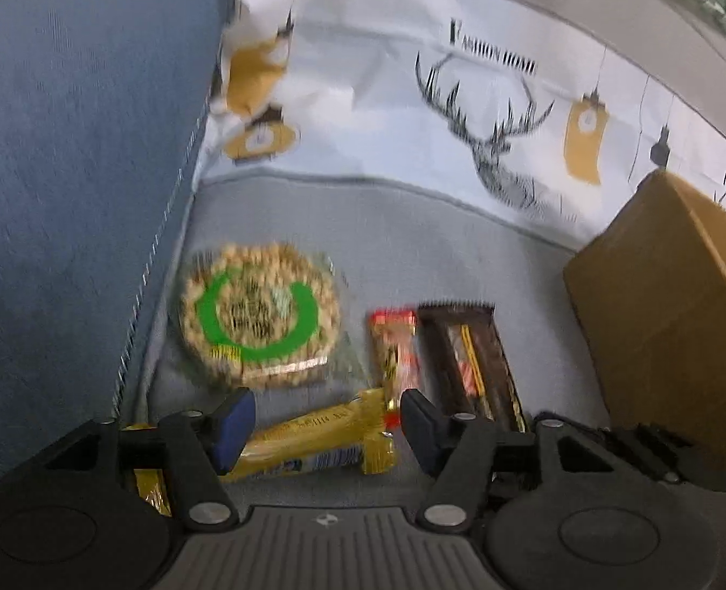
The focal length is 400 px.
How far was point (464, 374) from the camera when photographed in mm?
216

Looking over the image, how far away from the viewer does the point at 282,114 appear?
12.40 inches

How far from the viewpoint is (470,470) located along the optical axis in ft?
0.246

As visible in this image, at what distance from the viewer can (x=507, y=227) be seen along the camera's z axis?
1.060ft

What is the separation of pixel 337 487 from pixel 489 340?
123mm

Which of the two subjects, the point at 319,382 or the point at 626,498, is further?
the point at 319,382

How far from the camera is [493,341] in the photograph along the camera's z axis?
234 millimetres

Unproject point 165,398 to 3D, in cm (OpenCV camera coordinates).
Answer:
(-9.7, 5.1, 17.6)

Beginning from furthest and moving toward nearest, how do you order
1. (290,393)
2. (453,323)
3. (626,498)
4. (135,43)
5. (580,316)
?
(580,316) > (453,323) > (290,393) > (135,43) > (626,498)

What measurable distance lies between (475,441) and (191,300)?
14.9cm

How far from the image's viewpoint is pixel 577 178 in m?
0.437

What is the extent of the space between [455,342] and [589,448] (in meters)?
0.150

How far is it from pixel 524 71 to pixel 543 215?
0.189 metres

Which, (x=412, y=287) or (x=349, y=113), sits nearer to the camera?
(x=412, y=287)

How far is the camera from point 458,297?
10.24 inches

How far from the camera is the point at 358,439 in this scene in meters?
0.163

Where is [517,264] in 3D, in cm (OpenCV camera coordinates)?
(12.2, -2.4, 29.9)
